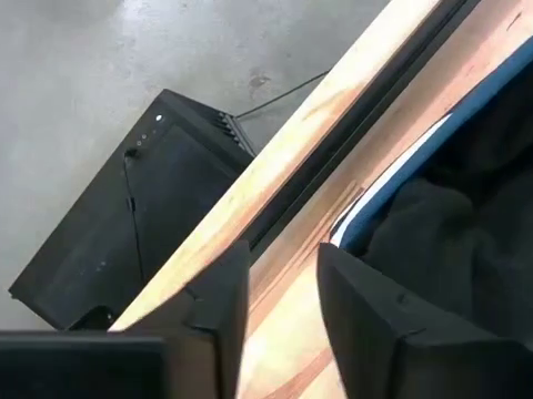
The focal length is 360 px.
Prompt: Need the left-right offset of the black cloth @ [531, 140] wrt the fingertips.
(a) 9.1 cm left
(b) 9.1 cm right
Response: (b) 9.1 cm right

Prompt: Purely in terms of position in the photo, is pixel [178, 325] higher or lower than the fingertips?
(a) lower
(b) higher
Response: (a) lower

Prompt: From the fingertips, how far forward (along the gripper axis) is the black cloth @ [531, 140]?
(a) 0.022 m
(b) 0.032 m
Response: (b) 0.032 m

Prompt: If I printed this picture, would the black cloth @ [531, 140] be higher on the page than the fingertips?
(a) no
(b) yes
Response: (b) yes

